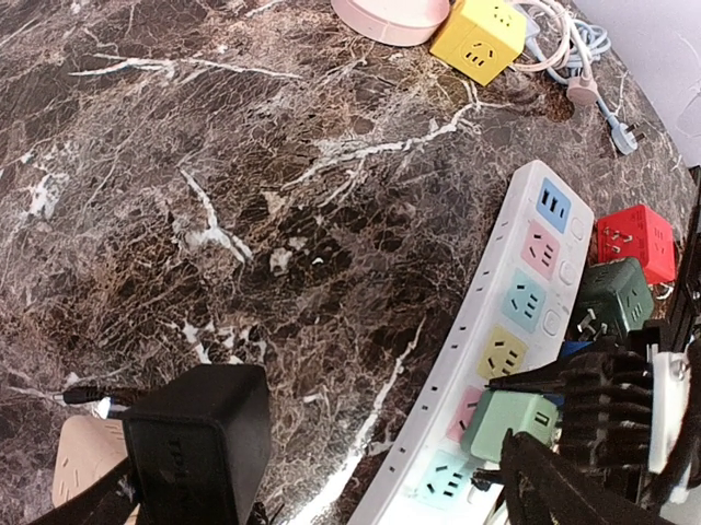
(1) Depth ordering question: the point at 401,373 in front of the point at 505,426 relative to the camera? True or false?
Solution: False
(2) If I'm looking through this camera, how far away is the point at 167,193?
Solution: Approximately 20cm.
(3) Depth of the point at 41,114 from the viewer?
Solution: It's roughly 19cm from the lens.
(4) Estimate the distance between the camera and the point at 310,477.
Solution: Its depth is about 20cm.
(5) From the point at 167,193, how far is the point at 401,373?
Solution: Around 18cm.
